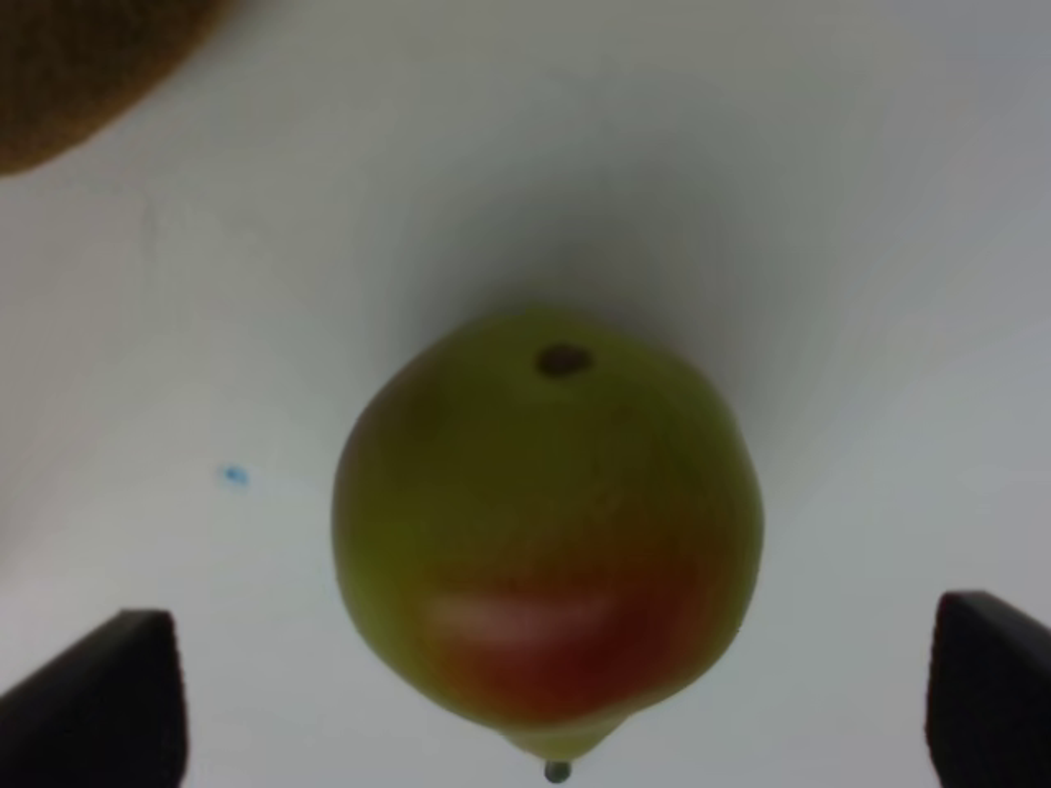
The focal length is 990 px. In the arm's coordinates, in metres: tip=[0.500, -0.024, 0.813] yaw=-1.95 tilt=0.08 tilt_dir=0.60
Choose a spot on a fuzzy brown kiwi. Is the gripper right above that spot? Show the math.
Fuzzy brown kiwi: at (78, 58)
Going straight down, the gripper lands at: (566, 601)
Gap right in the image ~ -0.067 m
Gap up in the image ~ 0.067 m
Image right, in the arm's axes = (cos(yaw), sin(yaw)) = (cos(-1.95), sin(-1.95)) = (-0.370, -0.929)
Image up, in the arm's axes = (-sin(yaw), cos(yaw)) = (0.929, -0.370)
Move = gap right * image right + gap up * image up = -0.067 * (-0.370, -0.929) + 0.067 * (0.929, -0.370) = (0.087, 0.037) m
Goal = tip + move = (0.500, -0.024) + (0.087, 0.037) = (0.587, 0.013) m
Distance to move = sqrt(0.087**2 + 0.037**2) = 0.095 m
Lined up (within 0.02 m)? 0.095 >= 0.02, so no
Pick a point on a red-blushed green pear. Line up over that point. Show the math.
Red-blushed green pear: at (549, 509)
Going straight down, the gripper lands at: (566, 601)
Gap right in the image ~ -0.003 m
Gap up in the image ~ 0.011 m
Image right, in the arm's axes = (cos(yaw), sin(yaw)) = (cos(-1.95), sin(-1.95)) = (-0.370, -0.929)
Image up, in the arm's axes = (-sin(yaw), cos(yaw)) = (0.929, -0.370)
Move = gap right * image right + gap up * image up = -0.003 * (-0.370, -0.929) + 0.011 * (0.929, -0.370) = (0.011, -0.001) m
Goal = tip + move = (0.500, -0.024) + (0.011, -0.001) = (0.511, -0.025) m
Distance to move = sqrt(0.011**2 + (-0.001)**2) = 0.011 m
Lined up already (within 0.02 m)? 0.011 < 0.02, so yes
